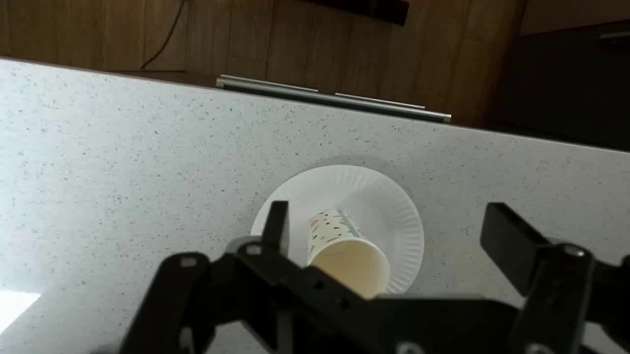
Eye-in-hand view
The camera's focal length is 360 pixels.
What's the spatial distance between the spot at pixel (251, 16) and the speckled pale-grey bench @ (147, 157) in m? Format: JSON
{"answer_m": 0.988}
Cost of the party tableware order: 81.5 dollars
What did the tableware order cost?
The tableware order cost 81.5 dollars.
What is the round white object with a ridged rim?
It is a plate that looks like a disposable paper one.
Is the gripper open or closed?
It is open.
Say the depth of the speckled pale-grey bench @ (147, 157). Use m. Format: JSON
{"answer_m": 0.406}
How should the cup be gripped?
Gently, to avoid crushing it.
